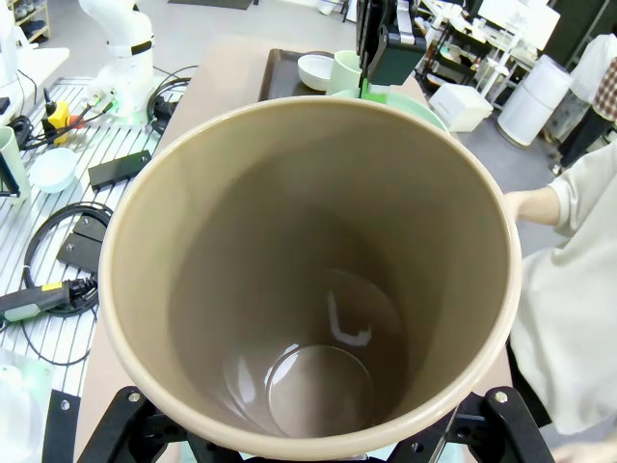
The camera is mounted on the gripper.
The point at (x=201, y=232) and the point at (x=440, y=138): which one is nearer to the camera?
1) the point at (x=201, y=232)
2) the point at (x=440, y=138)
2)
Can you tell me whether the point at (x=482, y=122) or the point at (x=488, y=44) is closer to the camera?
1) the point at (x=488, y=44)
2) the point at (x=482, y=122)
1)
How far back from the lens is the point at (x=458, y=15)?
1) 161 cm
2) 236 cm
2)
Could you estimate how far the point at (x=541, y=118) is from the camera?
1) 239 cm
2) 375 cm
1)
